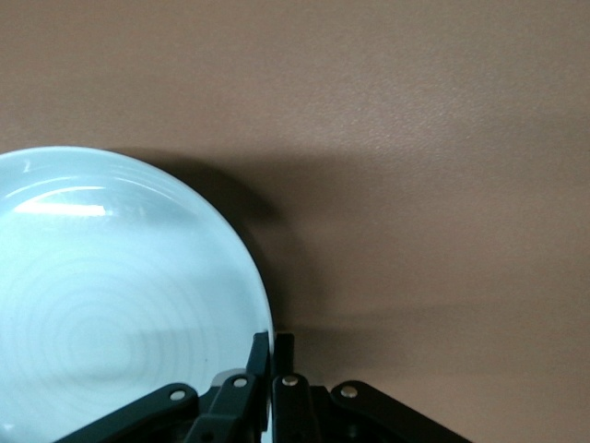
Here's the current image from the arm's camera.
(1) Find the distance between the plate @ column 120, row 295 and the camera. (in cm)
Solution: 17.0
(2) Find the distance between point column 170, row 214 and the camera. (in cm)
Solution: 16.0
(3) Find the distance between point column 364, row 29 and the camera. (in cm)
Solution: 14.1
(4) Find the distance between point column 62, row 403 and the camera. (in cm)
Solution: 18.2
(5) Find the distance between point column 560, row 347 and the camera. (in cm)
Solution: 16.0
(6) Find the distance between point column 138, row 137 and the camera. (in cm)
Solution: 15.3
